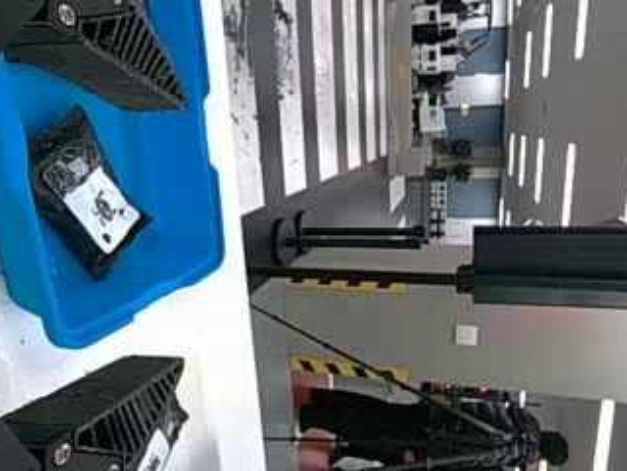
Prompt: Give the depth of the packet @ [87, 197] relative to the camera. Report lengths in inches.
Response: 15.1 inches.

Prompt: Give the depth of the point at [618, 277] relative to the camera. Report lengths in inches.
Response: 59.5 inches.

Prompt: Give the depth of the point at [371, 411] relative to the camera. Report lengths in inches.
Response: 118.4 inches.

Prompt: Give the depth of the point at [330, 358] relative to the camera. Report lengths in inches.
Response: 111.5 inches.

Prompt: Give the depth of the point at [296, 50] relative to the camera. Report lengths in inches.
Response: 115.5 inches.

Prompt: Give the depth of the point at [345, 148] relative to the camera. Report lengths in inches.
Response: 165.4 inches.

